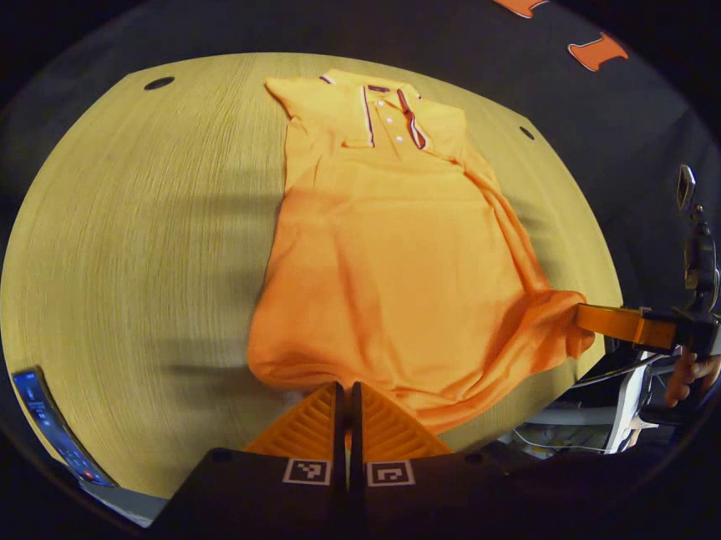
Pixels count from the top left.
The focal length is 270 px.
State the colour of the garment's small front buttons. The small front buttons are white.
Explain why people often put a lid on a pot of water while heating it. A lid traps heat and steam, so the water boils faster.
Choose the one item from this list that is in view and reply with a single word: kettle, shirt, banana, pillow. Shirt
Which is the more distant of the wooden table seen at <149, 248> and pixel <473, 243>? Pixel <473, 243>
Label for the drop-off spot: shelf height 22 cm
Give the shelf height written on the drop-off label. The shelf height on the label is 22 cm.
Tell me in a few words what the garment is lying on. A wooden table
